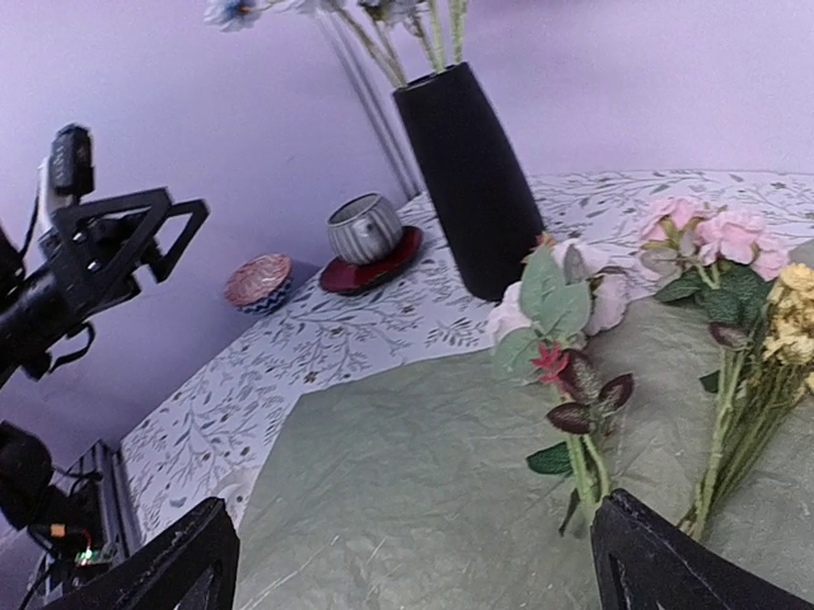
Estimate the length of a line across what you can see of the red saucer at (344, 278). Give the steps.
Physical size ≈ 14.7 cm
Opposite edges: (322, 288), (421, 242)
Size in pixels = √((421 - 322)² + (288 - 242)²) = 109 px
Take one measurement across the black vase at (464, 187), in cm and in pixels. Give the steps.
Physical size ≈ 8.2 cm
Opposite edges: (432, 200), (519, 166)
Size in pixels = √((519 - 432)² + (200 - 166)²) = 93 px
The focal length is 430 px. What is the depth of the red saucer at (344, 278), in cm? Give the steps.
Depth = focal length × physical size / size in pixels = 430 × 14.7 / 109 = 58.0 cm
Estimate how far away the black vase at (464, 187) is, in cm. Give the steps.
Depth = focal length × physical size / size in pixels = 430 × 8.2 / 93 = 37.9 cm
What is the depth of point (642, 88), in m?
0.434
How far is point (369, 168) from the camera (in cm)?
79.9
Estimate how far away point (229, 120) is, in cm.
61.5
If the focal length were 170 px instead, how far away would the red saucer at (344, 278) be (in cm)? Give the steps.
Depth = focal length × physical size / size in pixels = 170 × 14.7 / 109 = 22.9 cm
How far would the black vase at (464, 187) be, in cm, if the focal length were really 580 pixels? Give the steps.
Depth = focal length × physical size / size in pixels = 580 × 8.2 / 93 = 51.1 cm
